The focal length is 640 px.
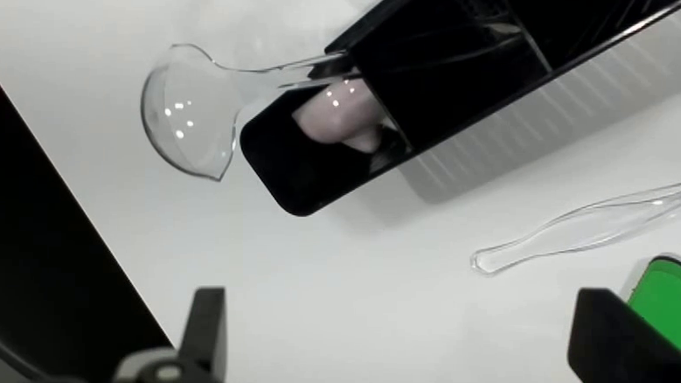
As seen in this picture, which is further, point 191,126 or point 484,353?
point 484,353

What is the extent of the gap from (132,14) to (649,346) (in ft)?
1.555

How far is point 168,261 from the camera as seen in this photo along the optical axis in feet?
2.045

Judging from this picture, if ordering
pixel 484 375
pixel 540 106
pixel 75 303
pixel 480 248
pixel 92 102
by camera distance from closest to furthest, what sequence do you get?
pixel 540 106
pixel 480 248
pixel 484 375
pixel 92 102
pixel 75 303

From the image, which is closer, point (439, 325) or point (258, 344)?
point (439, 325)

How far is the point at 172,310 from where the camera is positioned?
2.155ft

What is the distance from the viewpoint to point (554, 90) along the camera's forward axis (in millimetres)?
378

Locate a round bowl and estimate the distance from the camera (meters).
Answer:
(187, 110), 0.268 meters

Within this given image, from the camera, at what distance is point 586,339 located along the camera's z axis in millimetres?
156

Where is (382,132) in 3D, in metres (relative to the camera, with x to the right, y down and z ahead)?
(0.023, -0.034, 0.379)

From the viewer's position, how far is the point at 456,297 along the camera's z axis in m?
0.468

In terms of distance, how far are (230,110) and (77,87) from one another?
1.227 feet

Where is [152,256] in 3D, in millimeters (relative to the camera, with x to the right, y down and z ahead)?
(-191, 66, 634)

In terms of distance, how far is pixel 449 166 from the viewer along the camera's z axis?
1.406 ft

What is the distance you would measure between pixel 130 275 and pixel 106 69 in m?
0.229

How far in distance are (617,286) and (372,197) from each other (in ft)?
0.547

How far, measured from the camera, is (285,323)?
1.881 ft

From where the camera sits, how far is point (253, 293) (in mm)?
579
